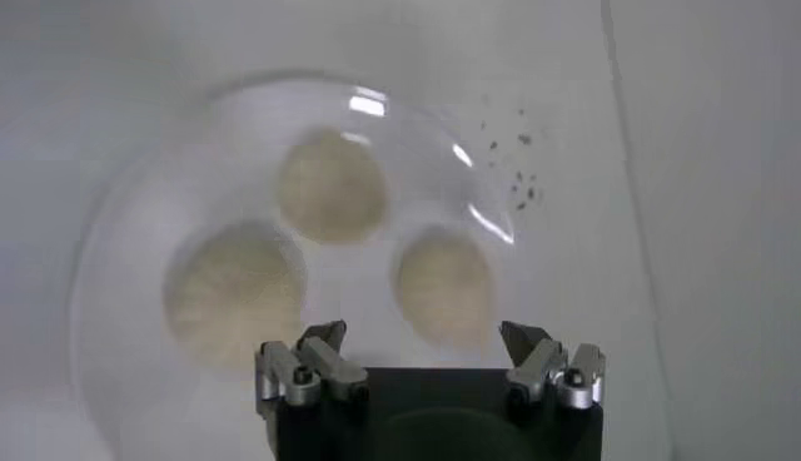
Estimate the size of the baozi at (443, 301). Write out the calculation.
Physical span ≈ 9.9 cm
Opposite edges: (443, 227), (443, 346)
Span in pixels = 346 − 227 = 119 px
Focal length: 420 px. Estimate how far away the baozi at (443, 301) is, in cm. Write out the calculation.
Depth = focal length × physical span / span in pixels = 420 × 9.9 / 119 = 34.9 cm
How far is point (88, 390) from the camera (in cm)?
24.1
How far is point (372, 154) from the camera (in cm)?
33.4
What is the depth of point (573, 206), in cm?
43.3
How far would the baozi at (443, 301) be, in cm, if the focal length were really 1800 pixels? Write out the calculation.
Depth = focal length × physical span / span in pixels = 1800 × 9.9 / 119 = 149.7 cm
